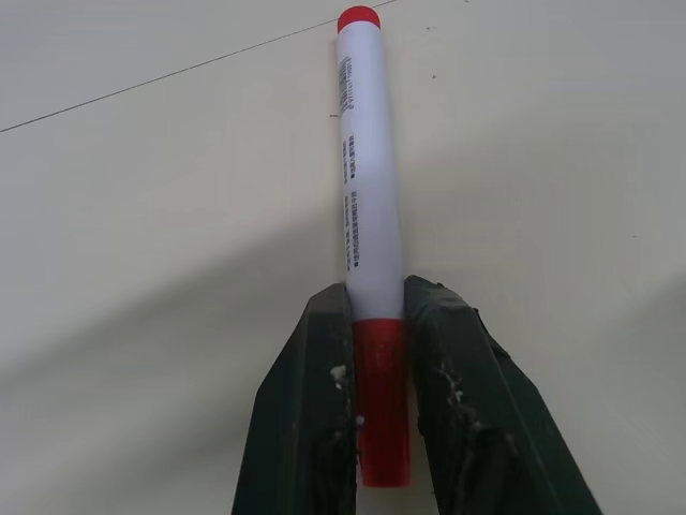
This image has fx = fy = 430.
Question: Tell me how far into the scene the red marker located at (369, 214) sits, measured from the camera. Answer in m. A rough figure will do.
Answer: It's about 0.10 metres away.

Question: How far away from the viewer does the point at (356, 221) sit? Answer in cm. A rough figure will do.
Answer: Its depth is about 10 centimetres.

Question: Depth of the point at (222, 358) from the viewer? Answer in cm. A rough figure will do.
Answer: Roughly 10 centimetres from the viewpoint.

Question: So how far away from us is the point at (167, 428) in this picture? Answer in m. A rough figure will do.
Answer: I'd say 0.10 metres.

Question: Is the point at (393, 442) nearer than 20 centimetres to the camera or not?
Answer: Yes

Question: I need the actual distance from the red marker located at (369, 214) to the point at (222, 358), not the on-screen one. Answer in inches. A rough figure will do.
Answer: 2 inches

